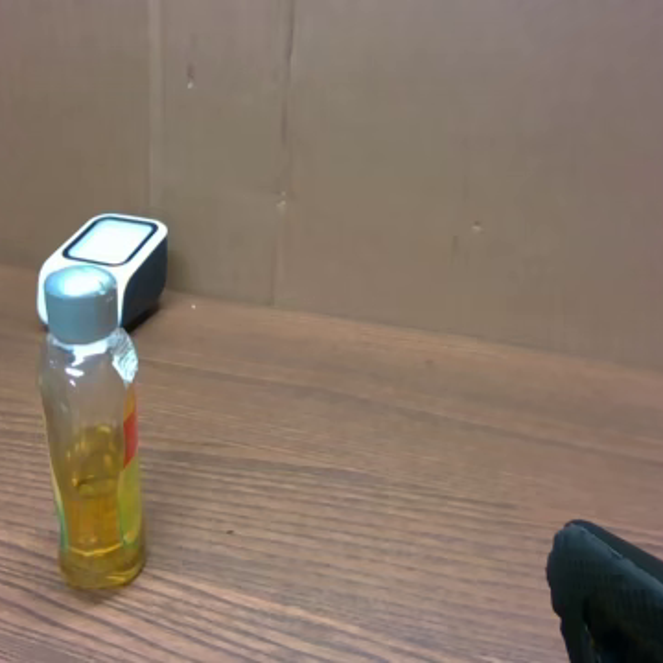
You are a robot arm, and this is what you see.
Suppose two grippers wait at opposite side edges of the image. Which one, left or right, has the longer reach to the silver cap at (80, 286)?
Right
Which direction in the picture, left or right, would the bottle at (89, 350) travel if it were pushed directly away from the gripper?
Left
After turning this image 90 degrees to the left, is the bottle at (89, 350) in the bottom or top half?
Bottom
